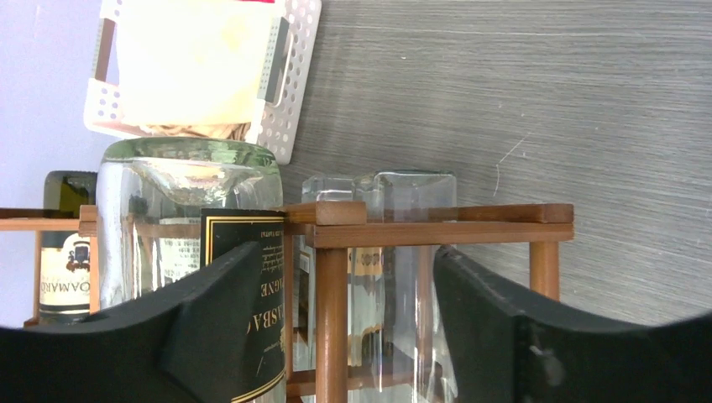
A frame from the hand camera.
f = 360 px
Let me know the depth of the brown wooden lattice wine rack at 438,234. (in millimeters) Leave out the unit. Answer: 143
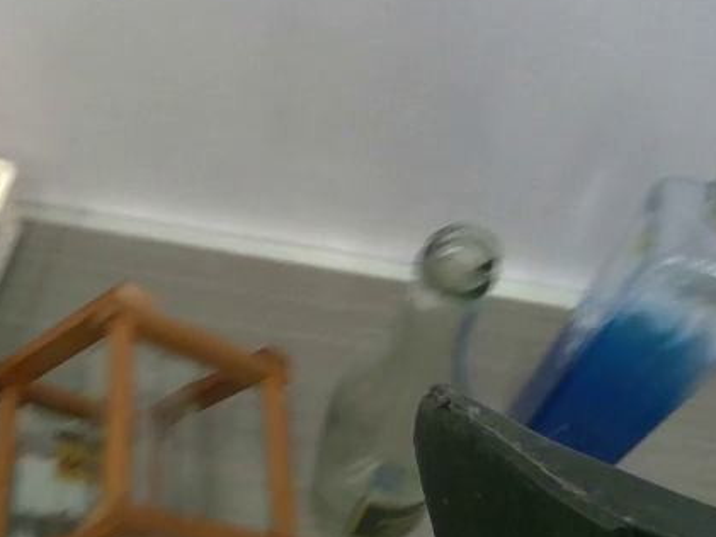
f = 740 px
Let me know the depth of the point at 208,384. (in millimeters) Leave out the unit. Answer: 431
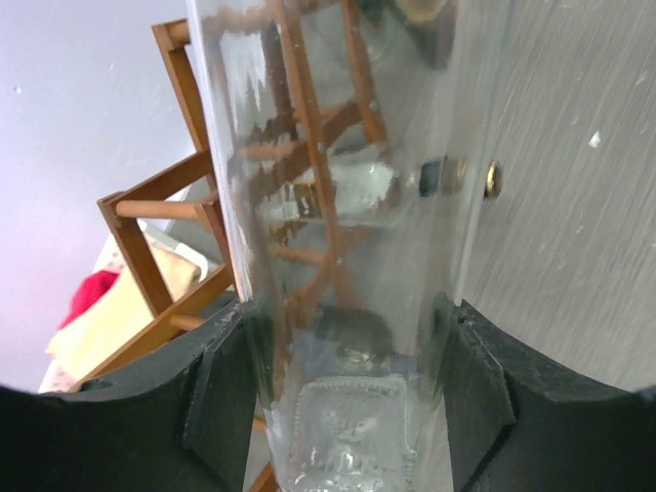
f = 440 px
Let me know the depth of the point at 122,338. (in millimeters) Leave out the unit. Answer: 522
